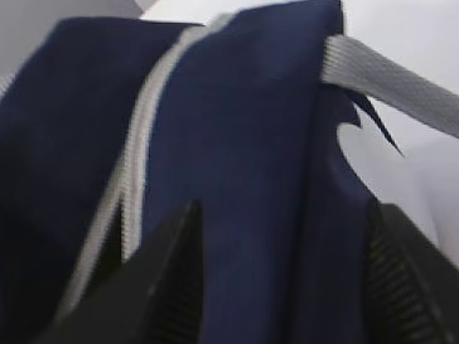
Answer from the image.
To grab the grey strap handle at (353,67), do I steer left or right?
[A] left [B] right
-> B
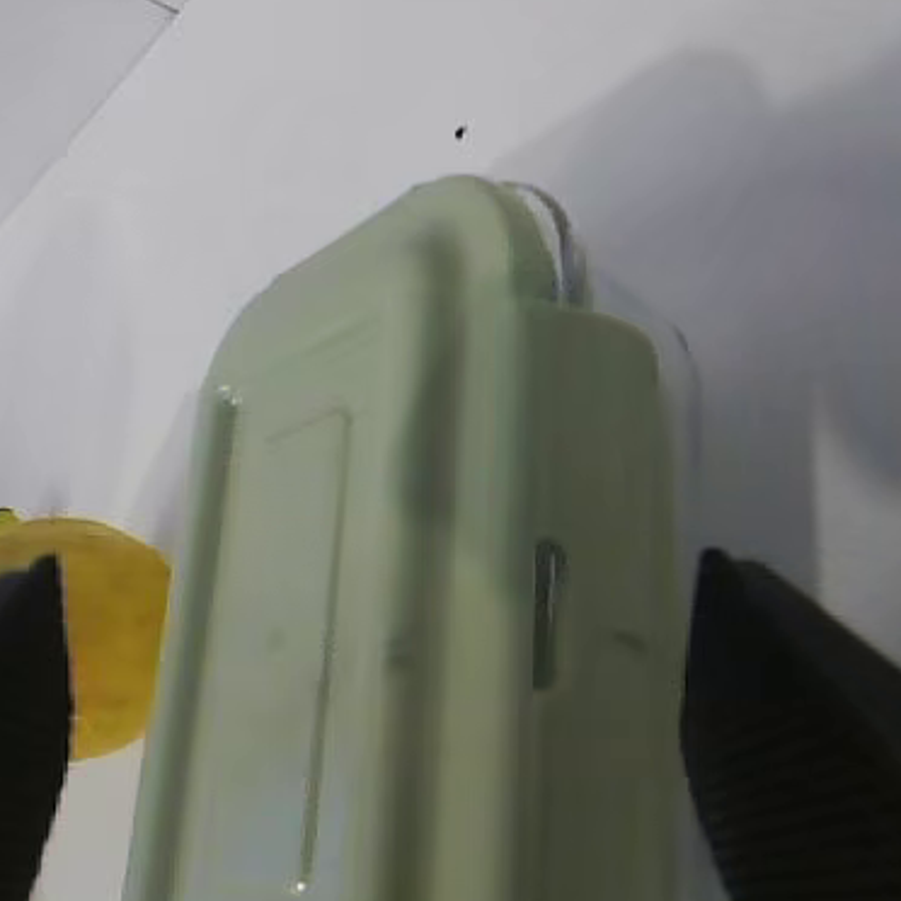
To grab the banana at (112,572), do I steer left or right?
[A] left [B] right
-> A
